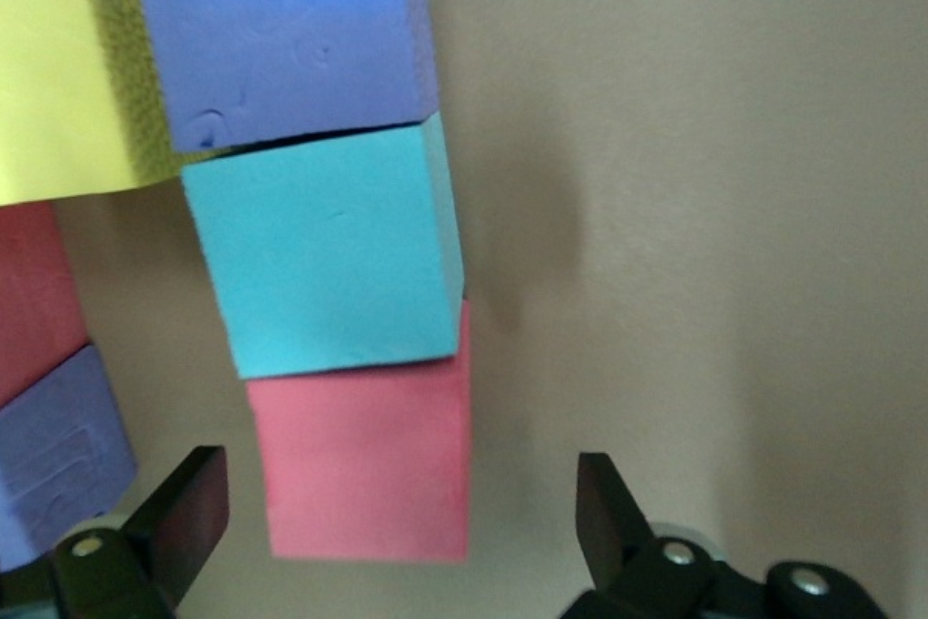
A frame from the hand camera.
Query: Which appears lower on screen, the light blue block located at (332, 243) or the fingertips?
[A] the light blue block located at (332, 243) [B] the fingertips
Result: B
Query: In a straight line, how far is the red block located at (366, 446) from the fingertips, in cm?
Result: 1.5 cm
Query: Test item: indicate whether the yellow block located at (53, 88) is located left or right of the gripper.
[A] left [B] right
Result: A
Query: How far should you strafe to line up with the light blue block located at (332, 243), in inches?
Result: left 0.6 in
